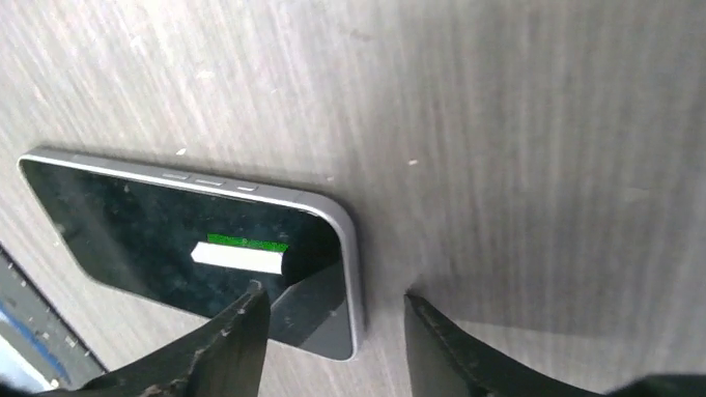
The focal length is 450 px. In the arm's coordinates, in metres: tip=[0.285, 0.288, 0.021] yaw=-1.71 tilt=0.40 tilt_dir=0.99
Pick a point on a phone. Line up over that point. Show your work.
Phone: pixel (175, 233)
Spot straight below the gripper: (337, 297)
Gap right in the image ≈ -0.065 m
Gap up in the image ≈ 0.007 m
Image right, in the arm's axes = (cos(yaw), sin(yaw)) = (cos(-1.71), sin(-1.71)) = (-0.139, -0.990)
Image up, in the arm's axes = (-sin(yaw), cos(yaw)) = (0.990, -0.139)
Move = gap right × image right + gap up × image up = -0.065 × (-0.139, -0.990) + 0.007 × (0.990, -0.139) = (0.016, 0.063) m
Target = tip + move = (0.285, 0.288) + (0.016, 0.063) = (0.301, 0.351) m
Distance to move = √(0.016² + 0.063²) = 0.065 m
Lined up before the move (within 0.02 m)? 0.065 ≥ 0.02, so no
